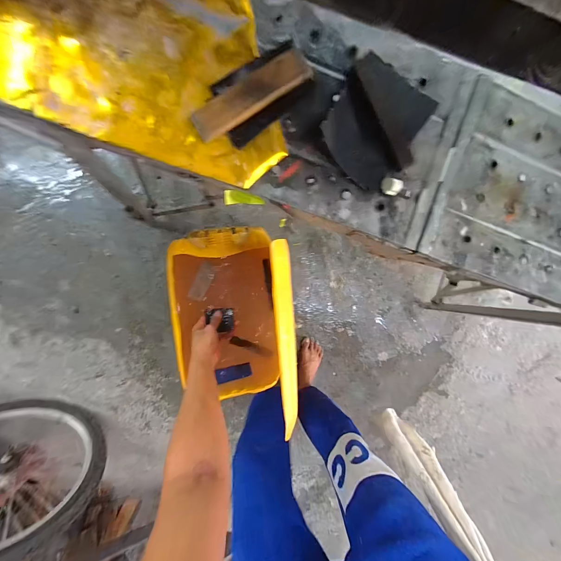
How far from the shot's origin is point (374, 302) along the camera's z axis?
1139 mm

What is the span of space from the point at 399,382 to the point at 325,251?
675 mm

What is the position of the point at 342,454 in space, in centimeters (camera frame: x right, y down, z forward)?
(14.7, 41.1, 62.8)

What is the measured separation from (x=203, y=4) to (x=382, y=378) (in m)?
1.27

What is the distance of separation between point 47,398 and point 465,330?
1722mm

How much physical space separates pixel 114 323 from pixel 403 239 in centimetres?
107.6

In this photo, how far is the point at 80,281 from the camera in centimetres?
99.9

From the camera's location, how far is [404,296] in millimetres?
1154

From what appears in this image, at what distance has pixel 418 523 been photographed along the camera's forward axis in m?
0.47

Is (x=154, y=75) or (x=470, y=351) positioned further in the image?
(x=470, y=351)

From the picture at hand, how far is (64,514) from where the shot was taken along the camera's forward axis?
2.514 ft

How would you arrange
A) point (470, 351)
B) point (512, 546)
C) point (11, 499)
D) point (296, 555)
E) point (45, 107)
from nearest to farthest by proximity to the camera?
1. point (45, 107)
2. point (296, 555)
3. point (11, 499)
4. point (470, 351)
5. point (512, 546)

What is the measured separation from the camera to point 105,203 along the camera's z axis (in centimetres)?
97.8

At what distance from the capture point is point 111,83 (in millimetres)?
309

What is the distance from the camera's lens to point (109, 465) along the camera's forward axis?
107.7cm

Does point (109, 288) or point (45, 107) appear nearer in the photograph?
point (45, 107)

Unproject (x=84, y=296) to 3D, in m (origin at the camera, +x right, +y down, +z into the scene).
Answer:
(-0.747, 0.059, 1.013)

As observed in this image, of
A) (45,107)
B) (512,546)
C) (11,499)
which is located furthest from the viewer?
(512,546)

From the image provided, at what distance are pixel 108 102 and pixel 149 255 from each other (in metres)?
0.75

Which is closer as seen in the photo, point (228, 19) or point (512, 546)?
point (228, 19)

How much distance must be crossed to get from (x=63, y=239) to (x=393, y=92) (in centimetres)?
115.7

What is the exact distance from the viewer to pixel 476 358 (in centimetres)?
120.6

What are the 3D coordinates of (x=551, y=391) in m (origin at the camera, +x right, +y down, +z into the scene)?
(1.273, 0.522, 1.251)
